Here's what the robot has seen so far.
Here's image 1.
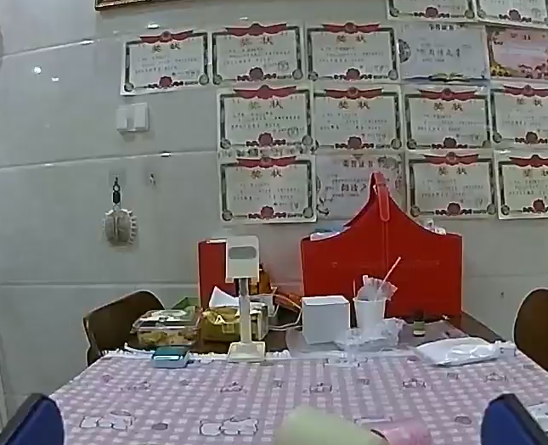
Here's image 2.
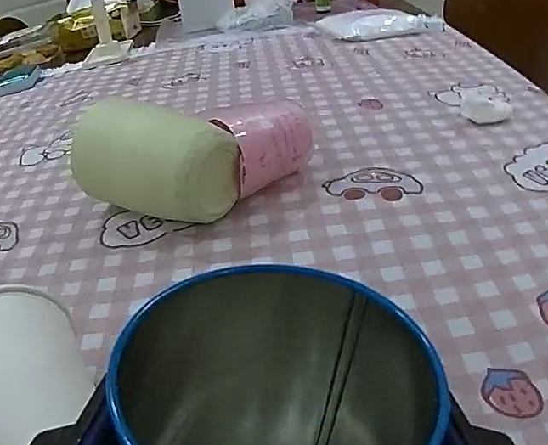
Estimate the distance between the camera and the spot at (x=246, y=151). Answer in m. Around 0.34m.
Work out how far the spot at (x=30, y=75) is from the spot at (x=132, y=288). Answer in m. Around 0.57m.
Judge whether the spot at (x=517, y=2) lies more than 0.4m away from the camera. Yes.
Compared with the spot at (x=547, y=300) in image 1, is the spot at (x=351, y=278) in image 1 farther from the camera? Yes.
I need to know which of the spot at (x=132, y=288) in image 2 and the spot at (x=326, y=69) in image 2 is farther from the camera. The spot at (x=326, y=69) in image 2.
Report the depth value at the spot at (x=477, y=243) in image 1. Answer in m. Around 1.47m.
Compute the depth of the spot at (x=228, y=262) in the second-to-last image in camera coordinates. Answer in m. Around 1.01m.
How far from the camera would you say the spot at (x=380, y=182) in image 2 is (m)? Around 0.37m.
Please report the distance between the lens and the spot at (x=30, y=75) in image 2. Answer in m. Around 0.72m.
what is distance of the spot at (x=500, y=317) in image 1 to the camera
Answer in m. Around 1.47m.
